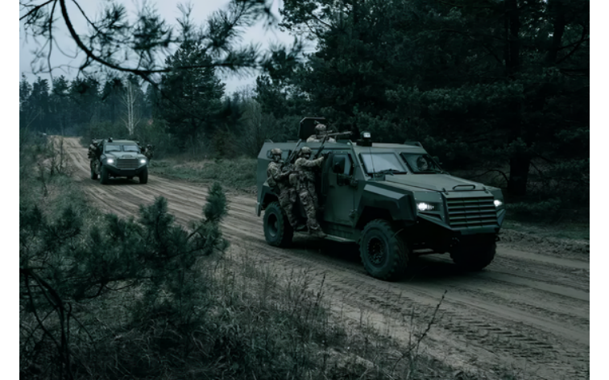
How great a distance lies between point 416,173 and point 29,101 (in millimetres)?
5589

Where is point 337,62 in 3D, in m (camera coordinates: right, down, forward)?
(1.03, -3.94, 16.23)

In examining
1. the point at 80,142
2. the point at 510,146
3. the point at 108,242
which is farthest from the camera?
the point at 510,146

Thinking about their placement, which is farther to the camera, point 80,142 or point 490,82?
point 490,82

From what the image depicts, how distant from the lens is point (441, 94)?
39.7ft

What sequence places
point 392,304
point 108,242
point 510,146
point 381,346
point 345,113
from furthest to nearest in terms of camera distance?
point 345,113 > point 510,146 > point 392,304 > point 381,346 > point 108,242

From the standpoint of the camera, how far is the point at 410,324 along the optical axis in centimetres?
527

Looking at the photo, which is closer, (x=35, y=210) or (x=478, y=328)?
(x=35, y=210)

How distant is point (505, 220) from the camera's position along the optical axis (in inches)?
467

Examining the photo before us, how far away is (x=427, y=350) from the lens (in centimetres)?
460

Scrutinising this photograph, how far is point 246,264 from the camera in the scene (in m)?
6.85

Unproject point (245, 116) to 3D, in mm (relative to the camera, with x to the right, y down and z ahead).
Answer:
(-422, -525, 3746)

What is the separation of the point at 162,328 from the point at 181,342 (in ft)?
0.57

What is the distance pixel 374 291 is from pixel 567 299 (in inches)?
88.3

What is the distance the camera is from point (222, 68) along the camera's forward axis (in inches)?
142

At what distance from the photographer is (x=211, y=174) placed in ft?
69.8

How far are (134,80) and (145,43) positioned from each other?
0.89 ft

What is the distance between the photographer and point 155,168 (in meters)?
20.8

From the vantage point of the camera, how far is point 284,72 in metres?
3.64

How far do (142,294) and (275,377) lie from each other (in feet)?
3.94

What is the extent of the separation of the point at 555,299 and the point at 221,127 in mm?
4609

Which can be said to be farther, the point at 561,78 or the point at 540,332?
the point at 561,78

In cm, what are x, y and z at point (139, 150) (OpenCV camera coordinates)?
(-505, -120, 1612)
